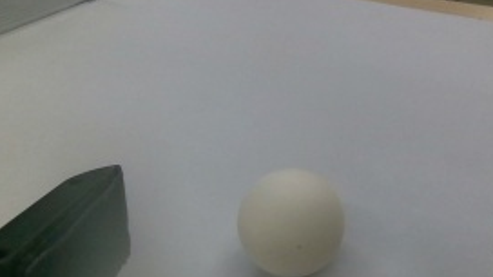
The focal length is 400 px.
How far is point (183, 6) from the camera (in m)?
0.392
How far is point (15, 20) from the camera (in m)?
0.353
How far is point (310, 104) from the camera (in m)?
0.249
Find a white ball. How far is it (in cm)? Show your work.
Location: (292, 214)
Edges: (290, 169), (290, 276)
Apparent size = 276 - 169 = 107 px
Real size ≈ 3.8 cm
Depth = focal length * real size / apparent size = 400 * 3.8 / 107 = 14.2 cm
